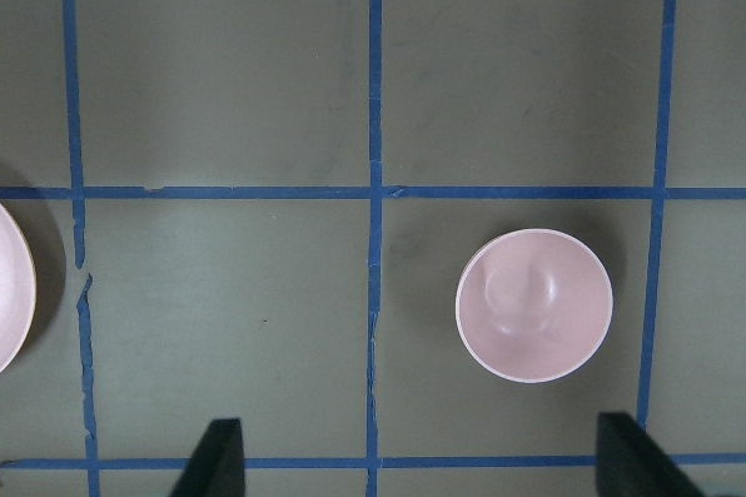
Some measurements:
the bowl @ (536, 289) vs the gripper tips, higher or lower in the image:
higher
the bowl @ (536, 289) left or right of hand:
right
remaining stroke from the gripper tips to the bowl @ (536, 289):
33.1 cm
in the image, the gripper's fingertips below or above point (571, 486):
above
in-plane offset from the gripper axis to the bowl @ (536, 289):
right 12.3 cm / down 3.6 cm
